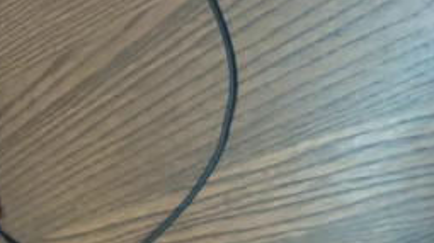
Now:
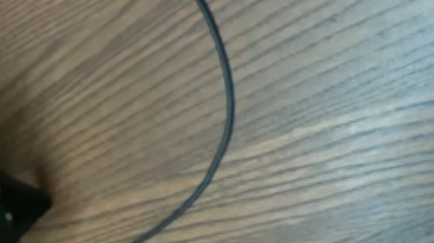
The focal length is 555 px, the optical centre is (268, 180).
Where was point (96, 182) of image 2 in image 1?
[101, 195]
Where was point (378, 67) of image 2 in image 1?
[382, 80]
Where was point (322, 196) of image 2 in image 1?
[327, 208]
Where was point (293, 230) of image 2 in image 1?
[298, 242]
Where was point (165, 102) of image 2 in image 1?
[171, 116]
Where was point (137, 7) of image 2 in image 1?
[143, 22]
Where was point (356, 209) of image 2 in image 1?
[361, 222]
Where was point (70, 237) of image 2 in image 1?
out of view
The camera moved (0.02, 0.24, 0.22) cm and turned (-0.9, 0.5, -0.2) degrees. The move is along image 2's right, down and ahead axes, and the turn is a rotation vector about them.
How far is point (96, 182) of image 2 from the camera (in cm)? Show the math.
Same point in image 1: (101, 195)
Lens distortion: small
Corrected for the turn = (101, 195) rotated by (0.9, -0.5, 0.2) degrees = (96, 186)
Parallax in y = 186 - 182 = 4 px, too small to triangulate
Estimated depth ≈ 40.0 cm
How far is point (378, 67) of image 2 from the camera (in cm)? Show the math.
Same point in image 1: (382, 80)
Lens distortion: small
Corrected for the turn = (382, 80) rotated by (0.9, -0.5, 0.2) degrees = (378, 72)
Parallax in y = 72 - 67 = 5 px, too small to triangulate
Estimated depth ≈ 31.6 cm
